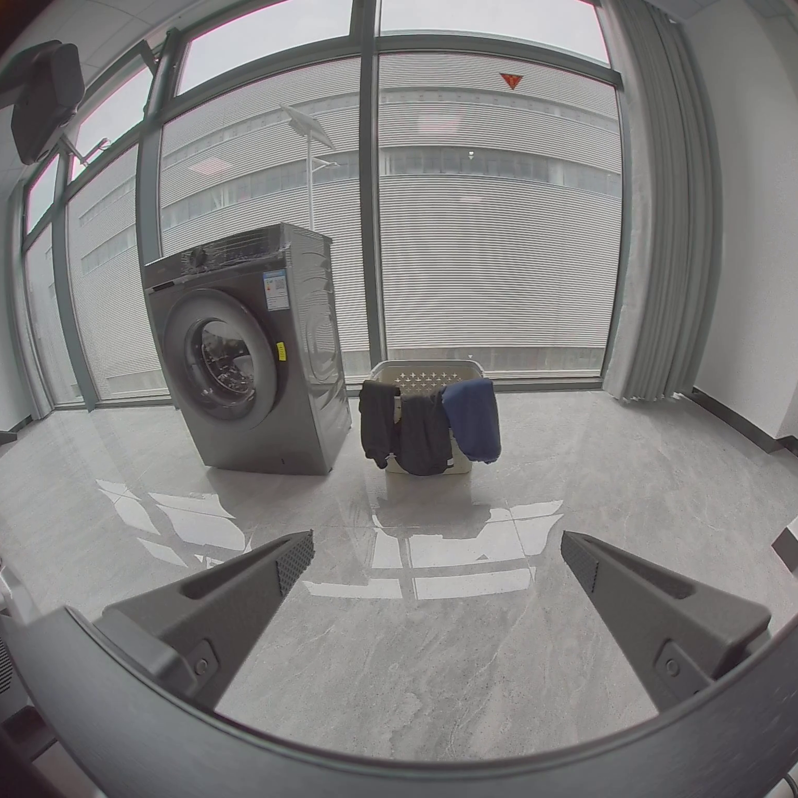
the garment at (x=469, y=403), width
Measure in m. 0.146 m
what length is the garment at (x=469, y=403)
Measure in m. 0.244 m
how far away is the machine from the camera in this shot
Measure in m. 0.624 m
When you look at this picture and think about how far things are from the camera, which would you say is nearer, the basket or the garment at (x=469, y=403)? the garment
